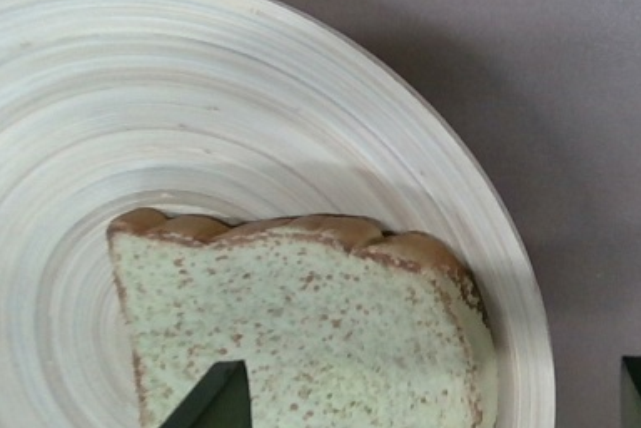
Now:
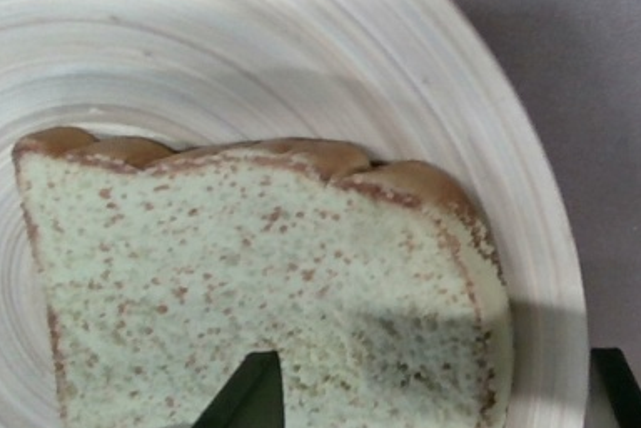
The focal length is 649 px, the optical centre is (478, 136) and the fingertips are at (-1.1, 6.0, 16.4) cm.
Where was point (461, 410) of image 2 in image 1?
[457, 426]
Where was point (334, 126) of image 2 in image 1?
[353, 205]
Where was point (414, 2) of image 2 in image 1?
[410, 116]
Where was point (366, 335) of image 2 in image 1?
[382, 369]
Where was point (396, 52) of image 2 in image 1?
[398, 151]
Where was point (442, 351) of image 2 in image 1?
[441, 380]
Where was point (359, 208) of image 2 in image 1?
[374, 271]
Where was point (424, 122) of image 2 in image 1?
[422, 203]
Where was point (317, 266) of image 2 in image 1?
[343, 316]
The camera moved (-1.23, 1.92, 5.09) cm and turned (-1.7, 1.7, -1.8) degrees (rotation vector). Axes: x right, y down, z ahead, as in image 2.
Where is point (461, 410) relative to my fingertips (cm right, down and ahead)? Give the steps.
Same point in image 1: (457, 426)
Lens distortion: small
Corrected for the turn = (457, 426) rotated by (1.7, -1.7, 1.8) degrees = (429, 403)
Shift in x = 429 - 461 = -32 px
Pixels from centre = 429 - 478 = -49 px
Depth = (focal length × move right - pixels from centre × move ahead) / shift = (649 × (-1.23) - (-49) × 5.09) / (-32) = (-798.27 - (-249.41)) / (-32) = -548.86 / (-32) = 17.2 cm
Right of the camera = (x - centre x) × depth / focal length = (461 - 478) × 17.2 / 649 = -0.5 cm
Down from the camera = (y - centre y) × depth / focal length = (410 - 136) × 17.2 / 649 = 7.3 cm
Offset = (right, down, depth) - fingertips = (-0.5, 7.3, 17.2) - (-1.1, 6.0, 16.4) = (0.6, 1.3, 0.8) cm
Between the fingers? maybe
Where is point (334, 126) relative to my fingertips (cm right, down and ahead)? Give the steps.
Same point in image 1: (353, 205)
Lens distortion: small
Corrected for the turn = (353, 205) rotated by (1.7, -1.7, 1.8) degrees = (331, 182)
Shift in y = 182 - 126 = 56 px
Pixels from centre = 182 - 136 = 46 px
Depth = (focal length × move down - pixels from centre × move ahead) / shift = (649 × 1.92 - 46 × 5.09) / 56 = (1246.08 - 234.14) / 56 = 1011.94 / 56 = 18.1 cm
Right of the camera = (x - centre x) × depth / focal length = (334 - 478) × 18.1 / 649 = -4.0 cm
Down from the camera = (y - centre y) × depth / focal length = (126 - 136) × 18.1 / 649 = -0.3 cm
Offset = (right, down, depth) - fingertips = (-4.0, -0.3, 18.1) - (-1.1, 6.0, 16.4) = (-2.9, -6.3, 1.7) cm
Between the fingers? no
